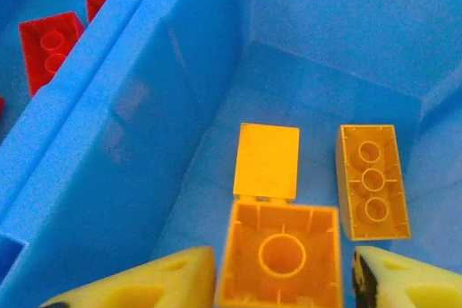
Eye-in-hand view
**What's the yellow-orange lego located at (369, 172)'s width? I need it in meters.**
0.035

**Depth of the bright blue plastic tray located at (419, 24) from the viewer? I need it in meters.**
0.174

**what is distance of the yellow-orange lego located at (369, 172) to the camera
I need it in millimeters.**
193

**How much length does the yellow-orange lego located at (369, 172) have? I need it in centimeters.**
6.2

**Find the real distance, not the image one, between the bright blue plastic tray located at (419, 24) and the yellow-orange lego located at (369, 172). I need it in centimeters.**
8.1

